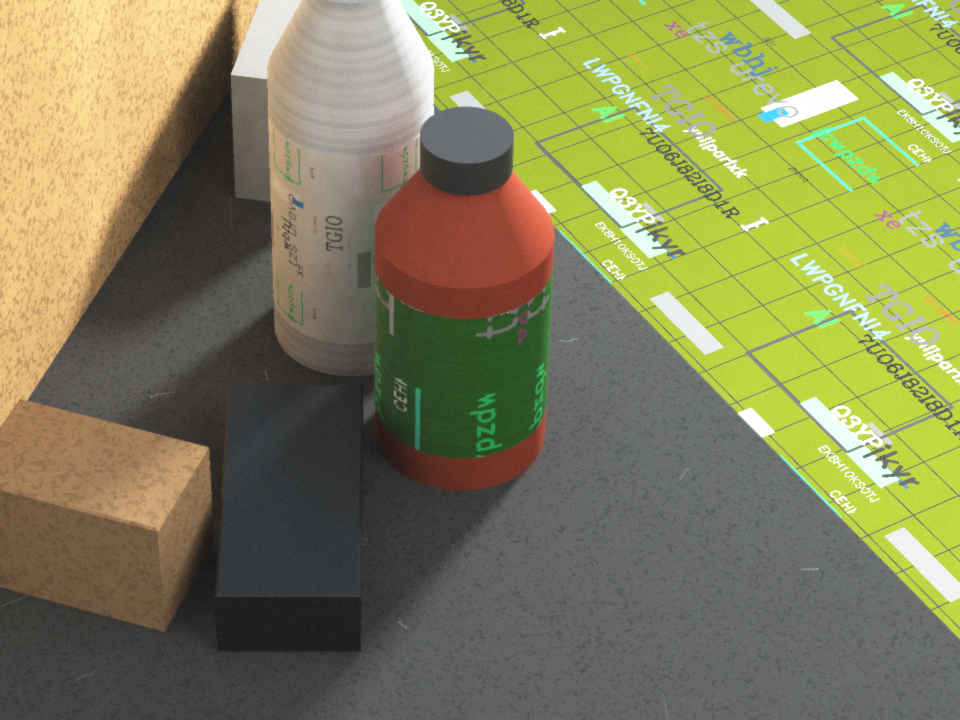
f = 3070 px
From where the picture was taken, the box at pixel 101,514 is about 96.3 cm away.
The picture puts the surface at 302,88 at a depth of 101.1 cm.
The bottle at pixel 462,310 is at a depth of 98.9 cm.
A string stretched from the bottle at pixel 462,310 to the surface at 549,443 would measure 9.0 cm.
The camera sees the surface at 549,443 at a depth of 106.0 cm.
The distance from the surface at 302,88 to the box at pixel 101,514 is 15.8 cm.
